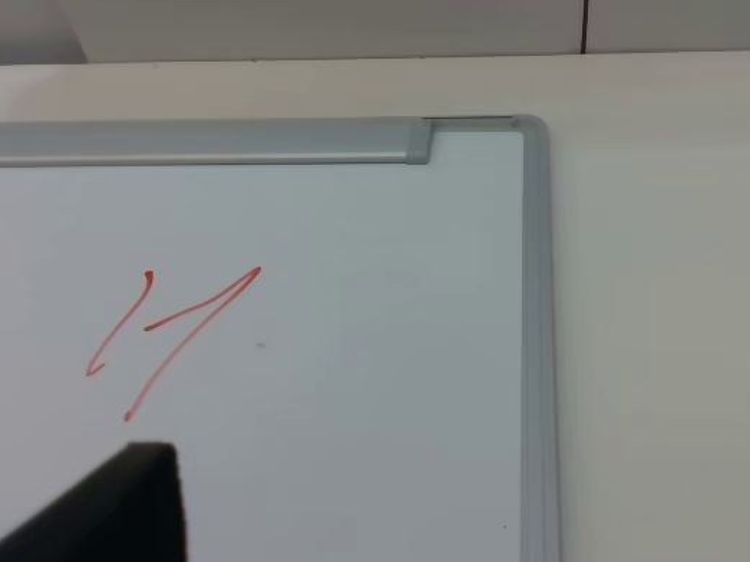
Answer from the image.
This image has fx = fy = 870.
1. Give the lateral move that would center the gripper on the whiteboard at <354, 412>. Use m.
left by 0.042 m
2. How deep is the whiteboard at <354, 412> relative to the fingertips, in the gripper's pointing direction (m)?
0.264 m
